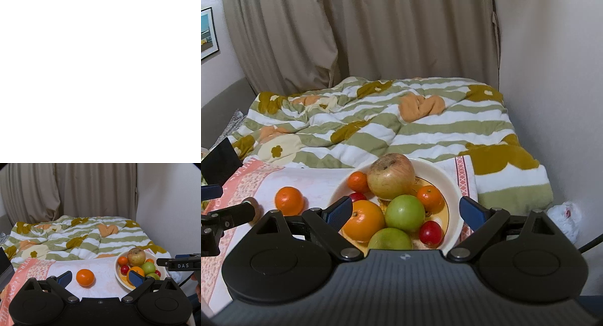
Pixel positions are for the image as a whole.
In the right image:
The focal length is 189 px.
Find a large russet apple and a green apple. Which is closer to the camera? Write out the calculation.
Large russet apple: pixel (391, 175), depth ~ 25.0 cm
Green apple: pixel (404, 213), depth ~ 22.0 cm
Depths: 22.0 < 25.0
Closer: green apple
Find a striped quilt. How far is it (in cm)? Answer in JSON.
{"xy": [377, 129], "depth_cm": 71.4}
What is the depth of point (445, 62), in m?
1.211
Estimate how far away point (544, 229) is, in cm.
6.6
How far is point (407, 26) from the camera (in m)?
1.039
